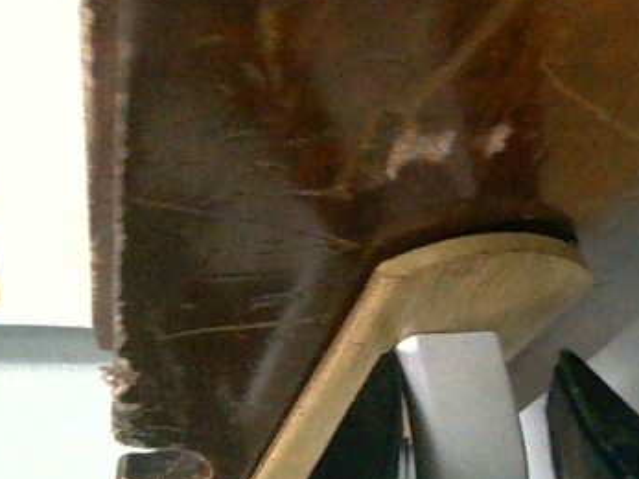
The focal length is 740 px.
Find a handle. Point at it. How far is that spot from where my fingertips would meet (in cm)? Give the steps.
Where the fingertips would meet: pixel (444, 368), depth ≈ 10.0 cm
Handle: pixel (459, 463), depth ≈ 8.9 cm
Ahead = object depth − fingertip depth = 8.9 − 10.0 = -1.1 cm
Right of the fingertips ≈ 0.1 cm
Down from the fingertips ≈ 0.9 cm
Total distance = √(ahead² + right² + down²) = √((-1.1)² + 0.1² + 0.9²) = 1.4 cm
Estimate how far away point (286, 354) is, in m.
0.10
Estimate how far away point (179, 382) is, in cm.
10.8
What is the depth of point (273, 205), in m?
0.07
